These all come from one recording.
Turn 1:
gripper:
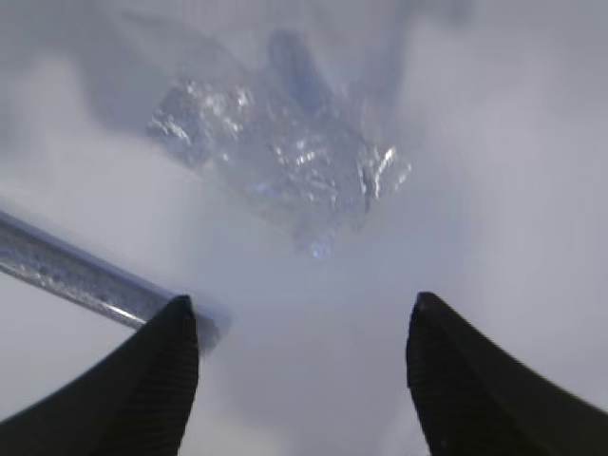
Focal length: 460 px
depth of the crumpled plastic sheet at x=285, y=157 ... 178 mm
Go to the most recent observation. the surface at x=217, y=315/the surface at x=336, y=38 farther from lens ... The surface at x=217, y=315
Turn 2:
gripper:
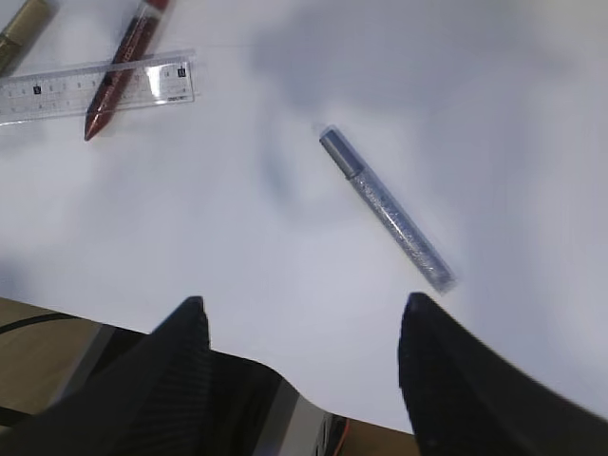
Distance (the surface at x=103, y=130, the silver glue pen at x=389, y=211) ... 202 mm
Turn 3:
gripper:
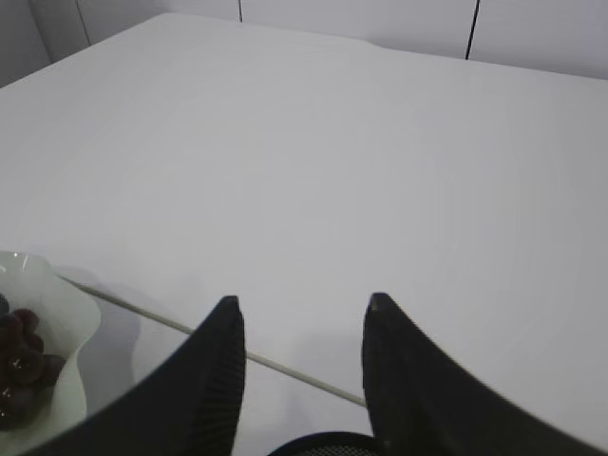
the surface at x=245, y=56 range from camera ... 716 mm
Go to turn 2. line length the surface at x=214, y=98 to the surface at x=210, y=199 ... 69 mm
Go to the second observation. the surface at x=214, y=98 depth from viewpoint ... 309 mm
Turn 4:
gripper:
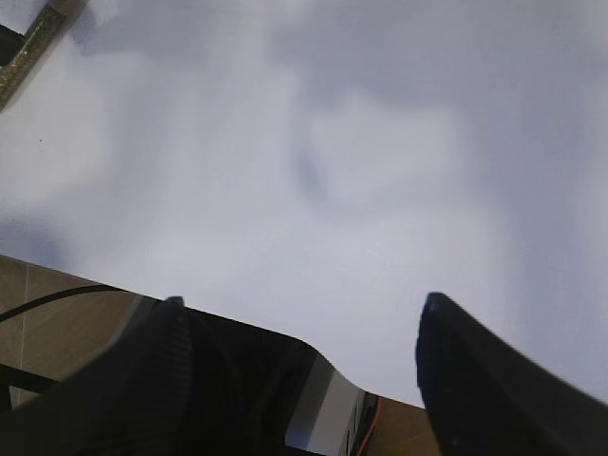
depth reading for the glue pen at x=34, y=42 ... 323 mm
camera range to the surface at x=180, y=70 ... 314 mm
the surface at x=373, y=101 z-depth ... 294 mm
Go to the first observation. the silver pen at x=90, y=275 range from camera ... 180 mm
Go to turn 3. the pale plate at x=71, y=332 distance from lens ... 289 mm
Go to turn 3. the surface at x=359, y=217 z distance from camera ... 419 mm
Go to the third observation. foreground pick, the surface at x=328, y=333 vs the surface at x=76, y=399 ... The surface at x=76, y=399
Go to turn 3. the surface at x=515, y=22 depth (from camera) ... 642 mm
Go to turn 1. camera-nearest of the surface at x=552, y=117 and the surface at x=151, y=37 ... The surface at x=151, y=37
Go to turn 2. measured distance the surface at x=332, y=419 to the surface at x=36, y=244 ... 837 mm
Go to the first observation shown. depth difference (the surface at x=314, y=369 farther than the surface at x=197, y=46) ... 78 mm
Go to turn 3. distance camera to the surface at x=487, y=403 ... 72 mm
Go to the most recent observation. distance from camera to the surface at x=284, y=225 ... 322 mm
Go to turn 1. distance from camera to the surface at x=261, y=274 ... 201 mm
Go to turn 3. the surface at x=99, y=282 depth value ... 367 mm
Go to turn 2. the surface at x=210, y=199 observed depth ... 323 mm
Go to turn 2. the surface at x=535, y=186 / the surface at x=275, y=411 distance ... 571 mm
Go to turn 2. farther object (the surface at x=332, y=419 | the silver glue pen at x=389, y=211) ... The surface at x=332, y=419
